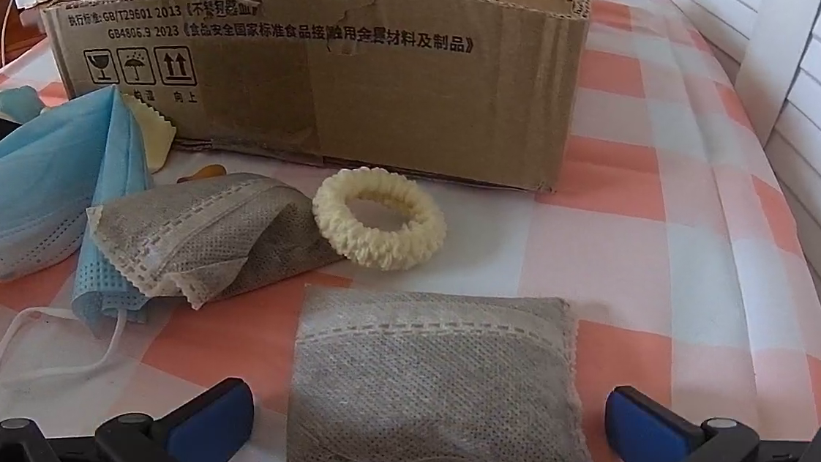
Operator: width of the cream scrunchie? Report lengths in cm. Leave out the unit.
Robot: 4.6
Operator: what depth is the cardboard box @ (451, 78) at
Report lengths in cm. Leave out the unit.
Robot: 18.4
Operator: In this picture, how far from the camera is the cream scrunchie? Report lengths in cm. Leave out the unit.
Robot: 17.4
